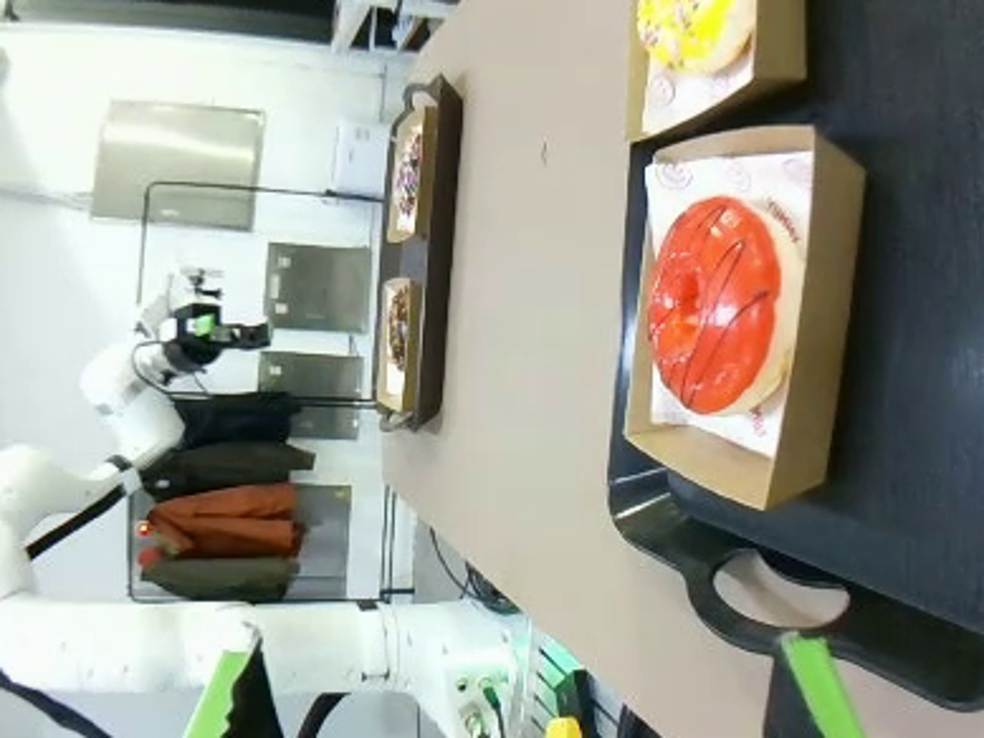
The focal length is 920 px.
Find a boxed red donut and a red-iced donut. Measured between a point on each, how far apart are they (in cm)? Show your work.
Boxed red donut: at (755, 211), depth ≈ 35.6 cm
Red-iced donut: at (727, 289), depth ≈ 36.8 cm
Gap in the image plane ≈ 3.3 cm
Depth gap = 36.8 - 35.6 = 1.2 cm
Total distance = √(gap in the image plane² + depth gap²) = √(3.3² + 1.2²) = 3.5 cm
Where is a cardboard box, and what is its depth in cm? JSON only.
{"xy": [755, 478], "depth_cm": 35.5}
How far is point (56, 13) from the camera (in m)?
4.03
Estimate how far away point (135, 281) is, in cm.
425.7
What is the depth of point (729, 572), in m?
0.41
